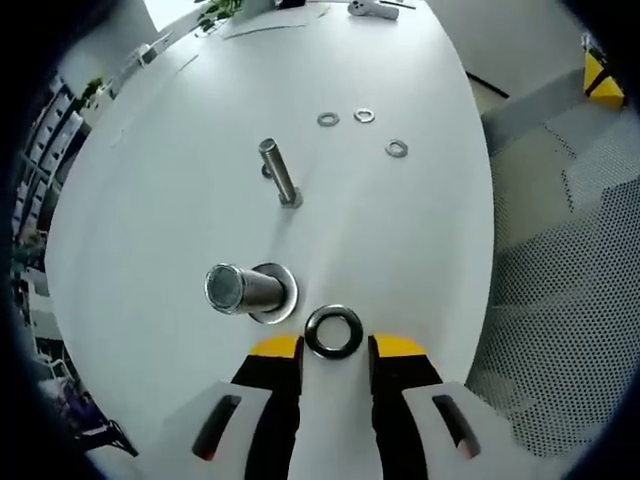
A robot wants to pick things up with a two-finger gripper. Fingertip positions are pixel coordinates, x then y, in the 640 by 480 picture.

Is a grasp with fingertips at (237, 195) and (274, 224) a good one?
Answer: No

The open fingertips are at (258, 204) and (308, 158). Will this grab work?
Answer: Yes

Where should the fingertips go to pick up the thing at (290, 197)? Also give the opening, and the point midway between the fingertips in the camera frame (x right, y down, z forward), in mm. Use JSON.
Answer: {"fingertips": [[260, 170], [304, 184]], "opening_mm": 31, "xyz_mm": [-30, -39, 119]}

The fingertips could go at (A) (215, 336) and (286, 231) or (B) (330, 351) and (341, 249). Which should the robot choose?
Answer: A

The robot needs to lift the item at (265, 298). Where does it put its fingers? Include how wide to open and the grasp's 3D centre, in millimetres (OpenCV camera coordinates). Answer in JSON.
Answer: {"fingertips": [[242, 343], [277, 243]], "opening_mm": 53, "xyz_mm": [-36, 25, 96]}

